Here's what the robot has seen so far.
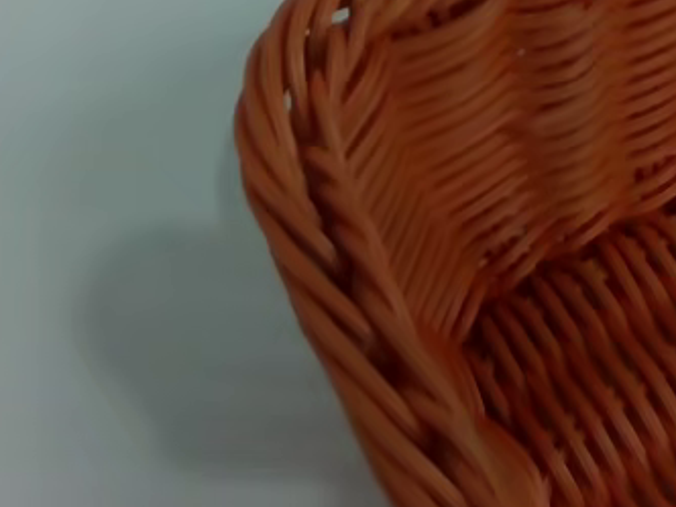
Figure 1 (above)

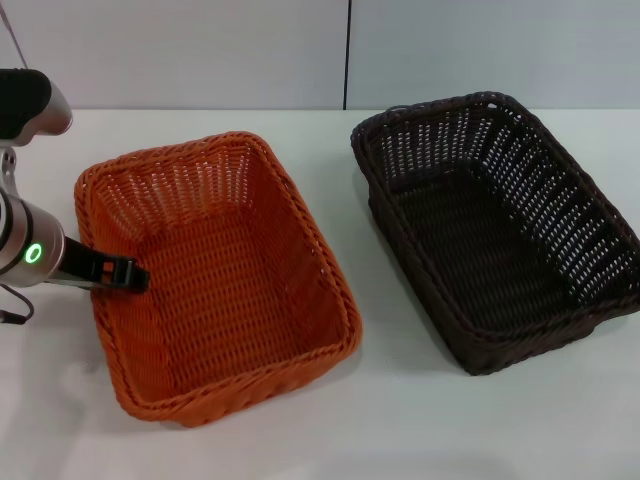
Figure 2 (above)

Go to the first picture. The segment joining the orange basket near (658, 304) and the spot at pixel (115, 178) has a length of 129 millimetres.
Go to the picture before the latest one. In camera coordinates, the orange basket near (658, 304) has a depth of 290 millimetres.
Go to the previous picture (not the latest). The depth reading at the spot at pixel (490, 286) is 287 millimetres.
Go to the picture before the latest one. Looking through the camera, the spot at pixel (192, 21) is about 305 millimetres away.
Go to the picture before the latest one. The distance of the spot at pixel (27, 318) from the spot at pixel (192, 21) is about 85 millimetres.
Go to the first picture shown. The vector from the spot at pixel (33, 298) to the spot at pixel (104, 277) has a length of 16 millimetres.
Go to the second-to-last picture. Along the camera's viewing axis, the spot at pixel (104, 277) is 279 millimetres out.
